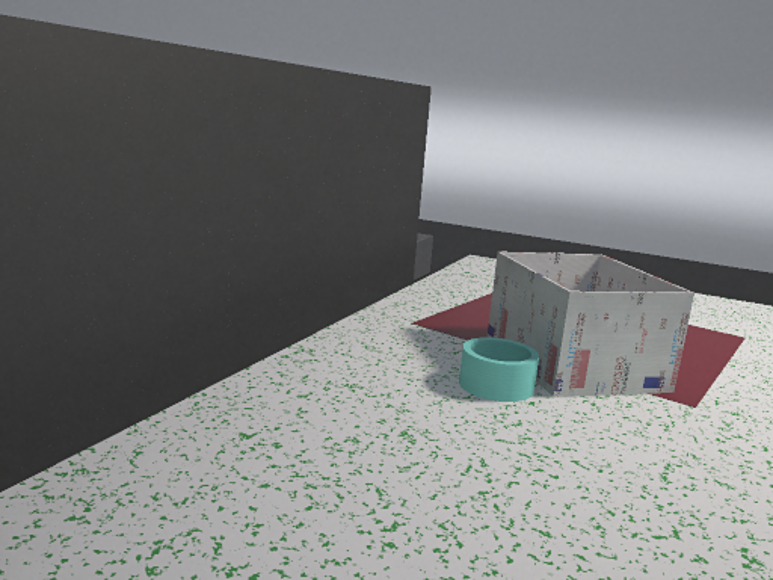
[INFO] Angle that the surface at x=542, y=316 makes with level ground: 90 deg
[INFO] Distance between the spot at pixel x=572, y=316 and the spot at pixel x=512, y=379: 10.5 cm
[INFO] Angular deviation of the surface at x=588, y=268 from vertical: 0 deg
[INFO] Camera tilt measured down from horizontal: 15 deg
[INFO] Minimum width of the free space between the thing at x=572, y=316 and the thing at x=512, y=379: 1.3 cm
